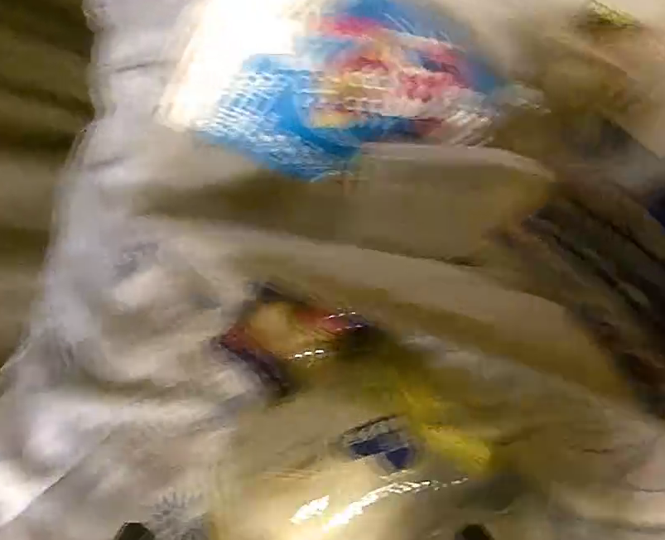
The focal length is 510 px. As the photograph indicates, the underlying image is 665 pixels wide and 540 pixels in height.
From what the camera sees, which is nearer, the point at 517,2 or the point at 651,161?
the point at 651,161

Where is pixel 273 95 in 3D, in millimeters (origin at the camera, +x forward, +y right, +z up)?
(165, -19, 60)

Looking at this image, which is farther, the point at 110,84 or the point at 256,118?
the point at 110,84

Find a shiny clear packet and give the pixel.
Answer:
(334, 529)

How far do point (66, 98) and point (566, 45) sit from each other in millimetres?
1357

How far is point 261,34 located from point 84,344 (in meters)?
0.217

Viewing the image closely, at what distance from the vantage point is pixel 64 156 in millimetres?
1137

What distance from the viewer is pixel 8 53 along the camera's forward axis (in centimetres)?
107.6

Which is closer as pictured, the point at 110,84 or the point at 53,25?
the point at 110,84

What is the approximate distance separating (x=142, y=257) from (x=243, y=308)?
78 mm

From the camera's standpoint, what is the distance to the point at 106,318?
28.0 centimetres

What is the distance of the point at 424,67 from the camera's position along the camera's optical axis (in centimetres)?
16.1

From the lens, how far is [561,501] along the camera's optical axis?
0.116 metres

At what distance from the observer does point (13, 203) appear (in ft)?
3.291

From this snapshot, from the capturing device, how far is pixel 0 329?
917mm

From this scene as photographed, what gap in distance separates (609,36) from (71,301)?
325 mm

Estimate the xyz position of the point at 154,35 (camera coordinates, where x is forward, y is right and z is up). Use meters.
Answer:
(0.364, -0.135, 0.198)

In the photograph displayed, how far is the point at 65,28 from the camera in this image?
124.1 centimetres

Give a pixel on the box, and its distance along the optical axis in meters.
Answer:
[310, 90], 0.164 meters
